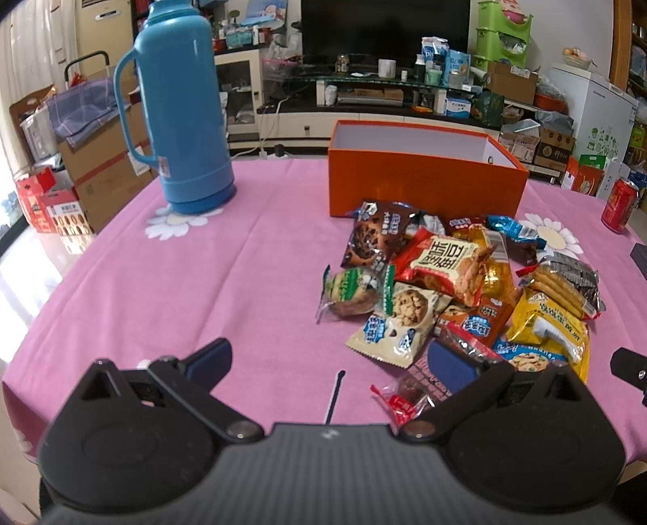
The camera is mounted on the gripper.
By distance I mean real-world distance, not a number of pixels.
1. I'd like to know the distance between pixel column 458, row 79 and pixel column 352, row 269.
1593 millimeters
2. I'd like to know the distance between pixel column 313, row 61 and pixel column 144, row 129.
1088 millimeters
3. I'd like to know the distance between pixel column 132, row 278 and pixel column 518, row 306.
460 millimeters
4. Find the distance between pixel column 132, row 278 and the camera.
337 millimeters
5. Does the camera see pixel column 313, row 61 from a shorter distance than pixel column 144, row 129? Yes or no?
no
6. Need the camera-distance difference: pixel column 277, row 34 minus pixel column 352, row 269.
1203 millimeters
